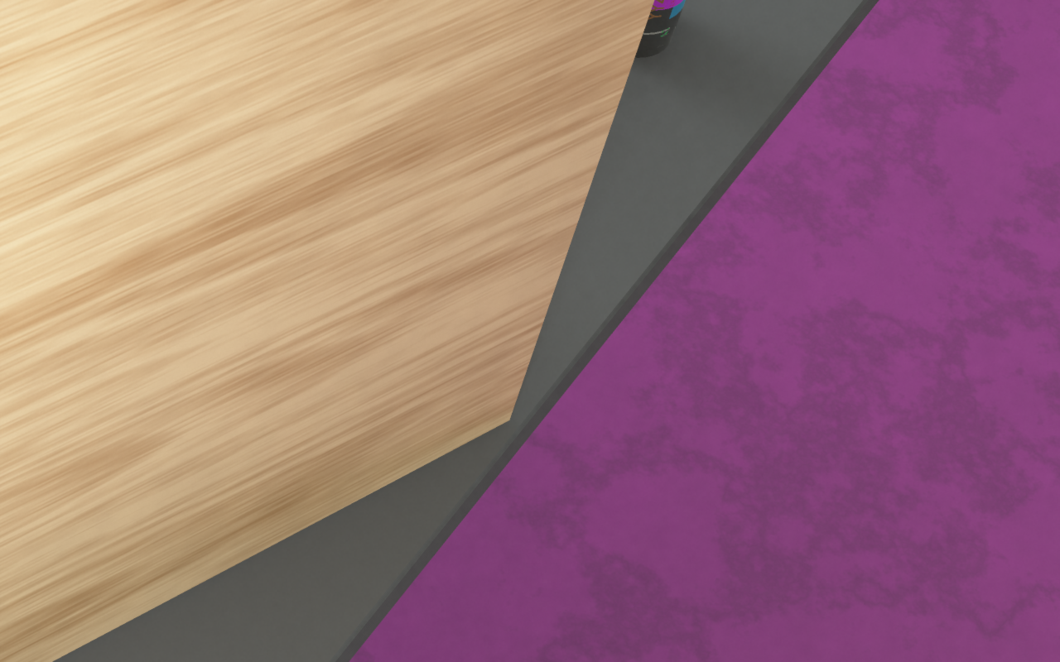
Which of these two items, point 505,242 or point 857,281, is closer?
point 505,242

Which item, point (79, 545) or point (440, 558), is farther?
point (440, 558)

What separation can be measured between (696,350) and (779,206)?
0.179 metres

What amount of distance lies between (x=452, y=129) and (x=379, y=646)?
3.187 ft

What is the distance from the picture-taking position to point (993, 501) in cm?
239.5

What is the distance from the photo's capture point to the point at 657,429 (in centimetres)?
237.0

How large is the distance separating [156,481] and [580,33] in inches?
10.70

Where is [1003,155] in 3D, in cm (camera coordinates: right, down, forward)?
(40.4, -15.0, 262.4)

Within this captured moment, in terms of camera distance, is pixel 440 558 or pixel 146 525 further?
pixel 440 558

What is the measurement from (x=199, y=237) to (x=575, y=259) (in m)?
0.445

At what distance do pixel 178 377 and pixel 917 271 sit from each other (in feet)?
4.335

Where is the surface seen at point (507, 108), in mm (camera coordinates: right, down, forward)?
(-10, -94, 1300)

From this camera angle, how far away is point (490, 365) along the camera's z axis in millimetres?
1489

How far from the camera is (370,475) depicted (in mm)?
1494

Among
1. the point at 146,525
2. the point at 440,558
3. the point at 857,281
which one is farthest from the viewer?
the point at 857,281

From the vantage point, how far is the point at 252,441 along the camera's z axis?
1.380 m

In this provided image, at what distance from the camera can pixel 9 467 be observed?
1.252 metres

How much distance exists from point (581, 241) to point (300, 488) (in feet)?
0.856

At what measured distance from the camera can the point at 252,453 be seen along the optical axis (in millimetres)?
1390

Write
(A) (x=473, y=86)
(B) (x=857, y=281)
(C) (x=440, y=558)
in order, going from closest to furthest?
1. (A) (x=473, y=86)
2. (C) (x=440, y=558)
3. (B) (x=857, y=281)

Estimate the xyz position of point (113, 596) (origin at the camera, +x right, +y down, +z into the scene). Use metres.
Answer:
(-0.191, 0.122, 1.407)

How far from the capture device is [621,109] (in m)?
1.702

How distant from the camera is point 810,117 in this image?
260.5 cm
